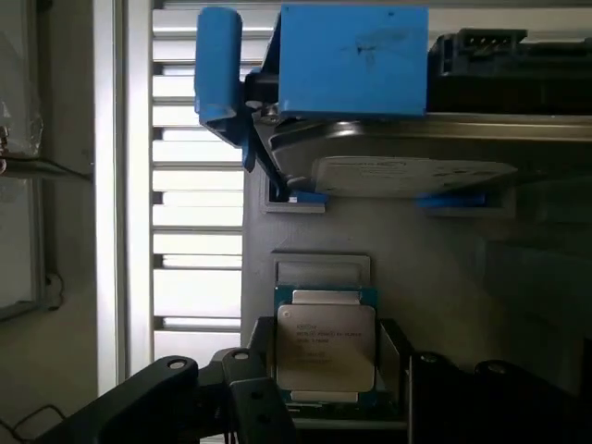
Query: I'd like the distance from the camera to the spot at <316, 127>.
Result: 7.6 centimetres
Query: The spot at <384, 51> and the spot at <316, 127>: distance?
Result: 2.0 centimetres
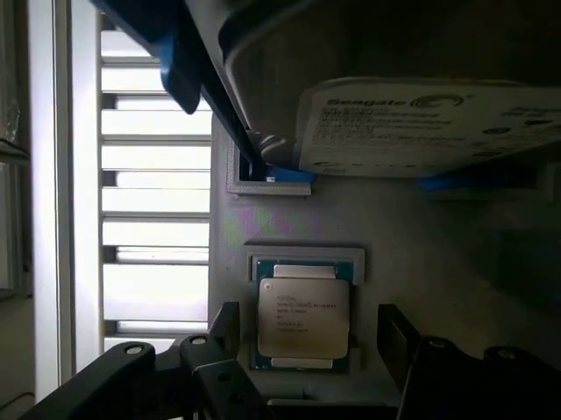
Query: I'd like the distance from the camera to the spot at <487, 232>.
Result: 16.9 centimetres
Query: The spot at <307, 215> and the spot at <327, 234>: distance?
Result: 1.4 centimetres
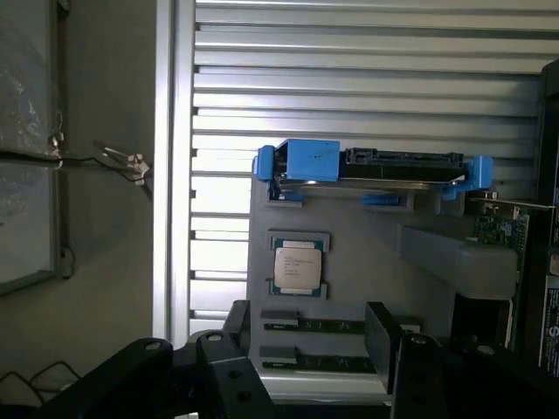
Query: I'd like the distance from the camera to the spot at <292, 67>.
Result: 32.7 centimetres
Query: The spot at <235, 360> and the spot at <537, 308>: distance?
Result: 34.3 centimetres
